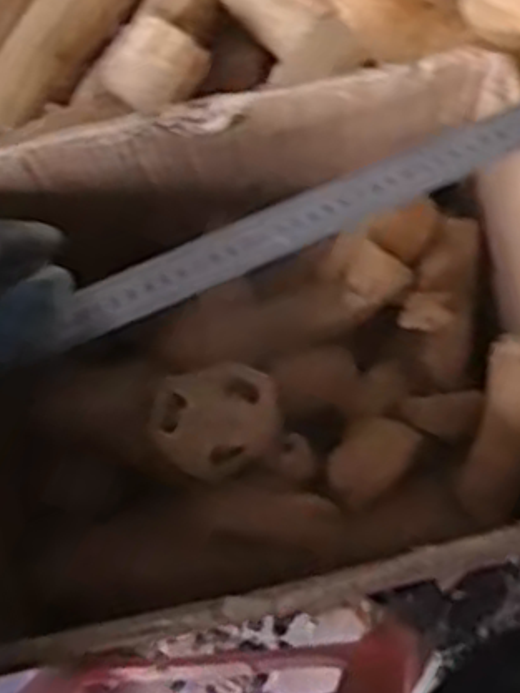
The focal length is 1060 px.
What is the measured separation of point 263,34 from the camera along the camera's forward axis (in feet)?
2.861

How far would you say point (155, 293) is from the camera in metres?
0.600

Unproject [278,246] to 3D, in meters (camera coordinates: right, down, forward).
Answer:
(0.011, -0.057, 0.595)

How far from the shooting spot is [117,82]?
0.858 meters

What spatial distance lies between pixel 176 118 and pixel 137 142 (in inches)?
1.12

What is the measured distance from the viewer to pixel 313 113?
0.647 metres

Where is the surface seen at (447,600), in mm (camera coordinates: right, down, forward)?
(151, 203, 850)

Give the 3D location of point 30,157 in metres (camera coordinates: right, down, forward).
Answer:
(-0.134, -0.112, 0.631)

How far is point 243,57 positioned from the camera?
90.8 centimetres

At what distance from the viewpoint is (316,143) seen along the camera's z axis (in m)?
0.689

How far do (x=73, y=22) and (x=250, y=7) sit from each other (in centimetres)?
15.1

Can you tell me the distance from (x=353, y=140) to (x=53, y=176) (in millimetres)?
192

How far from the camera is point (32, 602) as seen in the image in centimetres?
86.7

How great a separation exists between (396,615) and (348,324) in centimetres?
27.7

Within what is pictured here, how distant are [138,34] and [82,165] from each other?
0.249 meters

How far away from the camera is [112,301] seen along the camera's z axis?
59.9 cm

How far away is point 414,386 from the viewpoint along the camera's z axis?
723mm
